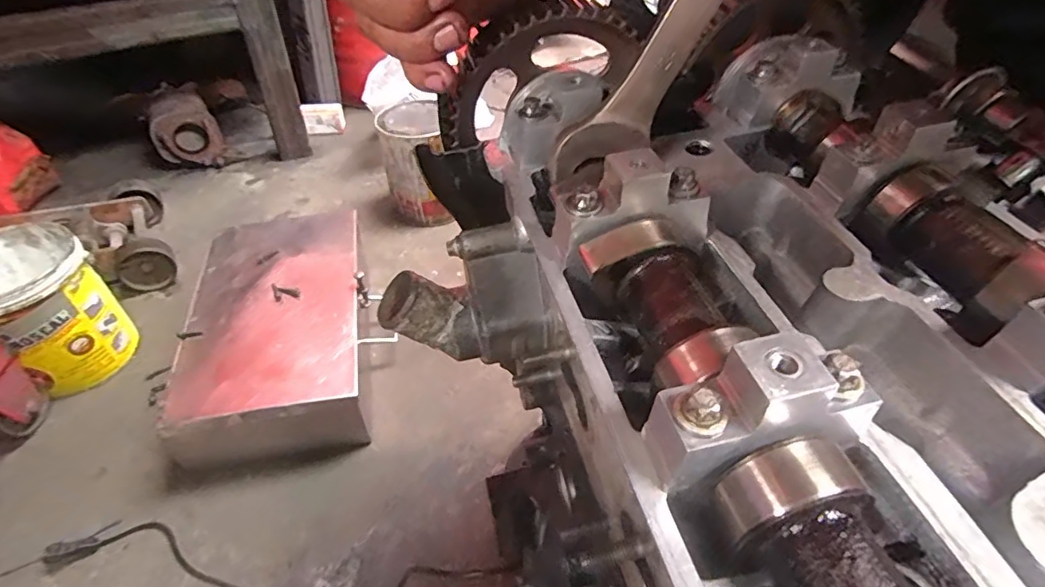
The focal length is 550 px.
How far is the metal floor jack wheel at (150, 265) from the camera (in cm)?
98.1
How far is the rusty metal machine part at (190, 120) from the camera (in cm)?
123.9
